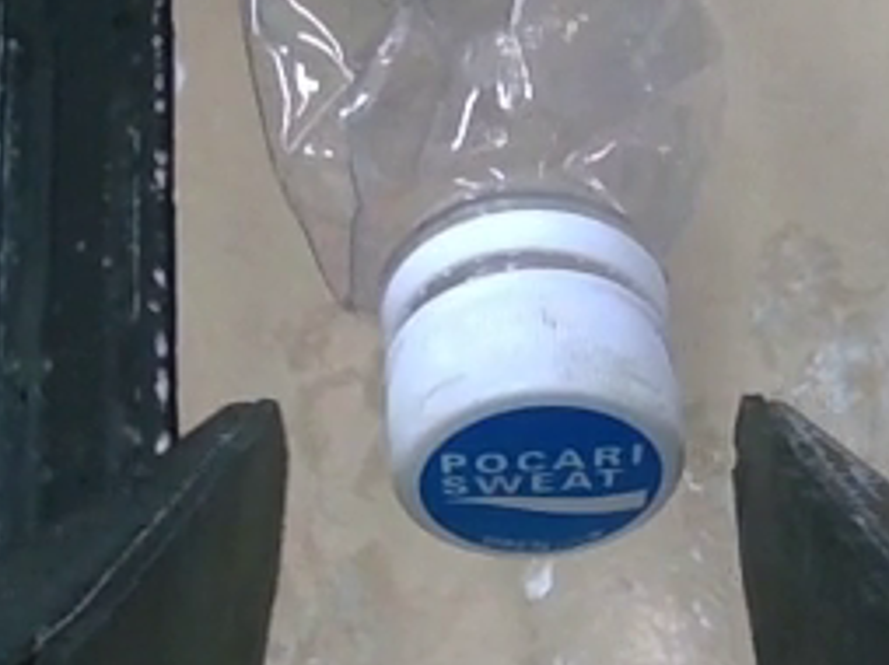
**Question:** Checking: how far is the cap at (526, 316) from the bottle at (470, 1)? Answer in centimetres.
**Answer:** 4.3 cm.

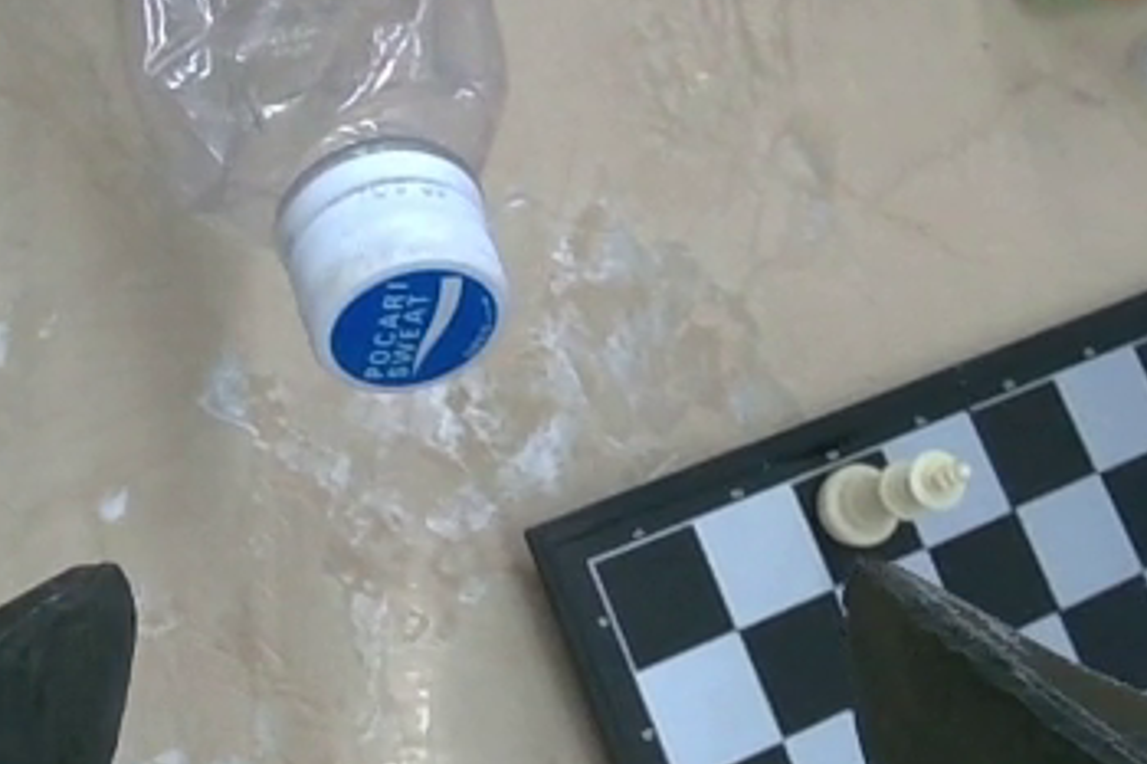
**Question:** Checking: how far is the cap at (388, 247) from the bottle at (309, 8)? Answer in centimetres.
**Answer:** 4.9 cm.

